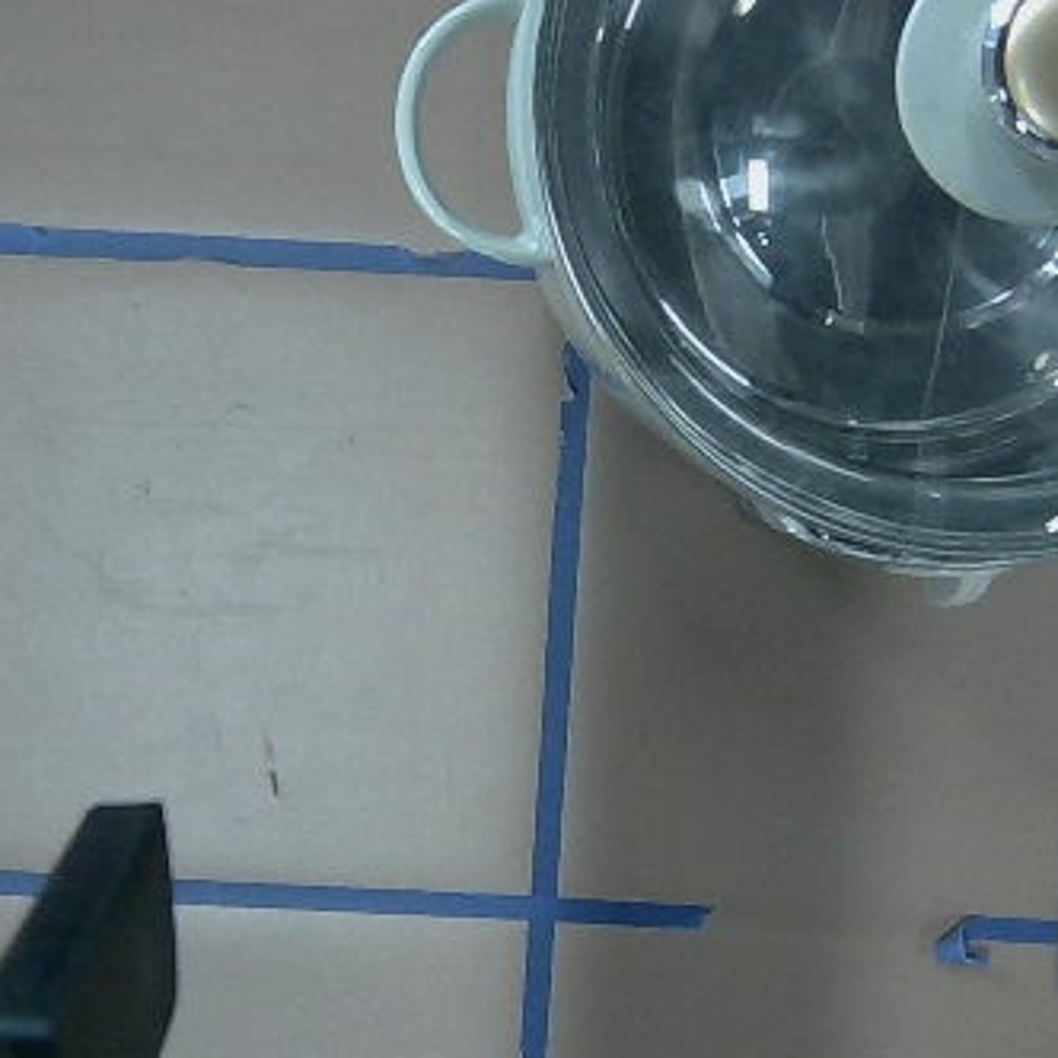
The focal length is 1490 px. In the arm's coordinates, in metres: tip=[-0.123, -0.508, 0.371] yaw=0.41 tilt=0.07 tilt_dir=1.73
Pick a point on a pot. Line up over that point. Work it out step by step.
Pot: pixel (737, 403)
Going straight down, the gripper lands at: (547, 442)
Offset right in the image ~ 0.050 m
Offset up in the image ~ 0.023 m
Image right, in the arm's axes = (cos(yaw), sin(yaw)) = (cos(0.41), sin(0.41)) = (0.917, 0.399)
Image up, in the arm's axes = (-sin(yaw), cos(yaw)) = (-0.399, 0.917)
Move = offset right * image right + offset up * image up = 0.050 * (0.917, 0.399) + 0.023 * (-0.399, 0.917) = (0.037, 0.041) m
Target = tip + move = (-0.123, -0.508) + (0.037, 0.041) = (-0.086, -0.467) m
Distance to move = sqrt(0.037**2 + 0.041**2) = 0.055 m
Lined up already (within 0.02 m)? 0.055 >= 0.02, so no
